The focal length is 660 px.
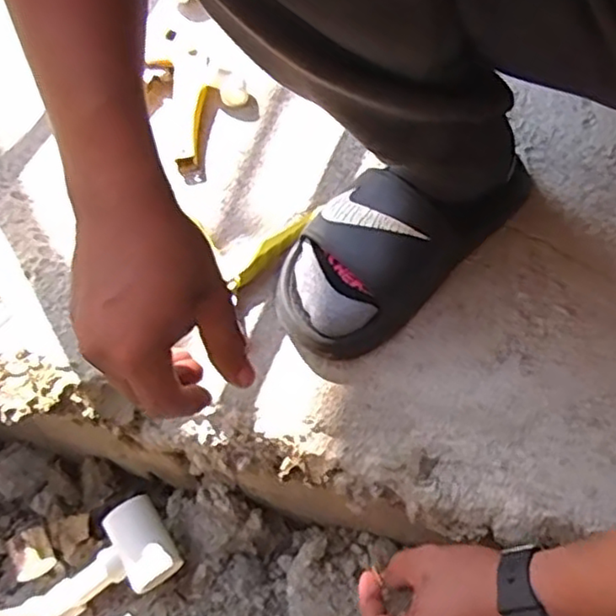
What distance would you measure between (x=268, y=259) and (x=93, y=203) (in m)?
0.235

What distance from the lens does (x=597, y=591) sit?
375 mm

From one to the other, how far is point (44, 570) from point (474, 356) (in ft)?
1.372

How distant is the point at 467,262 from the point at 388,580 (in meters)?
0.259

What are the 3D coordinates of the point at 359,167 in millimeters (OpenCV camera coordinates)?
(51, -140, 639)

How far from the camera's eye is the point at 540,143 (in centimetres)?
64.6

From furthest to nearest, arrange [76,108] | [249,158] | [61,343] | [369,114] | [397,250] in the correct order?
[249,158]
[61,343]
[397,250]
[369,114]
[76,108]

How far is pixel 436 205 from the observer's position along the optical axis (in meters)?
0.502

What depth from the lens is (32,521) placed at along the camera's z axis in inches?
25.63

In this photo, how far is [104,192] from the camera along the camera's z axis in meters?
0.345

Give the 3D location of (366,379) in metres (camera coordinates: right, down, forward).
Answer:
(0.046, 0.054, 0.520)

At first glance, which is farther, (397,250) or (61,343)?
(61,343)

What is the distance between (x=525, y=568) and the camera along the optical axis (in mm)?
416

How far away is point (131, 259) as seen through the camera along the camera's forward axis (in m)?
0.352

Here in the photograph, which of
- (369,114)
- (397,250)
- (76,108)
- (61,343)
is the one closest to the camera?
(76,108)

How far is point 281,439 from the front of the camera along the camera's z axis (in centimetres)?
50.6

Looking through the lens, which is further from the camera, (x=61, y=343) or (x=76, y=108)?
(x=61, y=343)

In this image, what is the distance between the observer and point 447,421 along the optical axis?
49.9cm

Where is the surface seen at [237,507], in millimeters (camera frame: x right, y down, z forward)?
(-62, 172, 600)

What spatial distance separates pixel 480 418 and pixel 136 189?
303 mm

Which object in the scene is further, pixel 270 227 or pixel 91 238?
pixel 270 227

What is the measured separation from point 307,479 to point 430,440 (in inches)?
3.75

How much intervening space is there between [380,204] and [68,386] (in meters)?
0.287
